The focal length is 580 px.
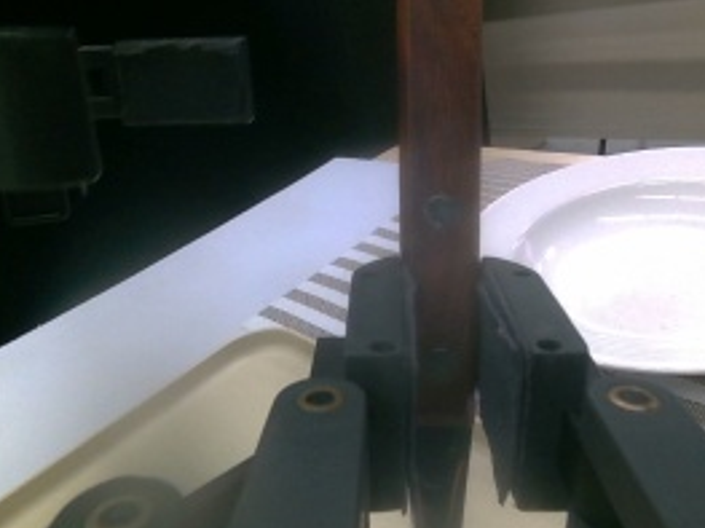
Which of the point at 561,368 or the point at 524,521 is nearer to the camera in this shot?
the point at 561,368

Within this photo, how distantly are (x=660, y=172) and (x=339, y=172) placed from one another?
1.060 feet

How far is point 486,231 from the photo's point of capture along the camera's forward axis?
1.142 feet

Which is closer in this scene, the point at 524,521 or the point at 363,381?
the point at 363,381

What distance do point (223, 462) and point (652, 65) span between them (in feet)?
4.671

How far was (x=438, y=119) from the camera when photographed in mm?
85

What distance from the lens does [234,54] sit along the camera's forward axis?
0.165 meters

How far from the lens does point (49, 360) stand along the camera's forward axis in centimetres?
43.4

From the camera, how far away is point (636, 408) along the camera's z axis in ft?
0.214

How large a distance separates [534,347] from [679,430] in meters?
0.018

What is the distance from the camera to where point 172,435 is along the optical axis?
0.315 metres

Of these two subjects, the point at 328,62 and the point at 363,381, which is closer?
the point at 363,381

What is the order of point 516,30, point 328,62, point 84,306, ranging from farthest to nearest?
1. point 516,30
2. point 328,62
3. point 84,306

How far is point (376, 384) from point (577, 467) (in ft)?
0.091

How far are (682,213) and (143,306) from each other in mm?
389

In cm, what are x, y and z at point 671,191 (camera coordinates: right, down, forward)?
(19.6, -4.5, 34.6)

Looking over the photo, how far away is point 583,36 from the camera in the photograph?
1.416 m

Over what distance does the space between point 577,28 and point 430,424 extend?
1559 mm

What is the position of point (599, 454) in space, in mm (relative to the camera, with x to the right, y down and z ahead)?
(28, 21, 64)

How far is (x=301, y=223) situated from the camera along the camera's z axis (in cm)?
51.8

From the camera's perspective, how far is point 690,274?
0.297m

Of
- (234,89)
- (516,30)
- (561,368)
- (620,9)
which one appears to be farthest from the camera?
(516,30)

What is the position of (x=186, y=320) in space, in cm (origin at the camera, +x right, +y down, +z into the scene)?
(-11.9, 4.1, 42.8)
